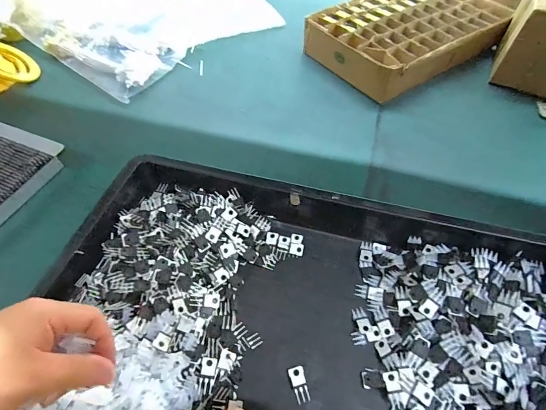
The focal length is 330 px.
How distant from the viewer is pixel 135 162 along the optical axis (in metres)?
0.445

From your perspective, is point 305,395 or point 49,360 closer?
point 49,360

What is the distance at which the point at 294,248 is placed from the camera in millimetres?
438

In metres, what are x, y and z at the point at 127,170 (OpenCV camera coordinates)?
(-0.194, -0.046, 0.442)

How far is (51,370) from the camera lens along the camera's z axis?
0.240 meters

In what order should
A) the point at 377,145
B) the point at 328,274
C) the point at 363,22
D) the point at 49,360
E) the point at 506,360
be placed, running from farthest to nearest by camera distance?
the point at 363,22 > the point at 377,145 > the point at 328,274 > the point at 506,360 > the point at 49,360

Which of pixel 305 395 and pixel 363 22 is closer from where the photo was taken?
pixel 305 395

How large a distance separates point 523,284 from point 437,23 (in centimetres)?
61.0

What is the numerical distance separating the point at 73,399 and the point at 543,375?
0.453 m

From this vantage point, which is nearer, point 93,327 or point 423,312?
point 93,327

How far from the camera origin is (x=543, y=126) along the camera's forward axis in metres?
0.621

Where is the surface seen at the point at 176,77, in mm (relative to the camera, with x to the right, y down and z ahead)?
(-207, -273, 707)

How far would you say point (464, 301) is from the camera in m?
0.360

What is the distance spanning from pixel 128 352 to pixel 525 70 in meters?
0.830

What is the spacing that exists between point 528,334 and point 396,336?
128 millimetres

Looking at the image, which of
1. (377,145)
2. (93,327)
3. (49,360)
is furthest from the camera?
(377,145)

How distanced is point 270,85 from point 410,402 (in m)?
0.640

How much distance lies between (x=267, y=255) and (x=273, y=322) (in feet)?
0.278

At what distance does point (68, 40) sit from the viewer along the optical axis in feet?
2.435

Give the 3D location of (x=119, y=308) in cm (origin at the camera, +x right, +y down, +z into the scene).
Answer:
(-16.6, 11.1, 35.8)

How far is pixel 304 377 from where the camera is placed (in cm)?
35.3

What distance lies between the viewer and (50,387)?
0.792 feet

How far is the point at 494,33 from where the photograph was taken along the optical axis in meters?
0.708
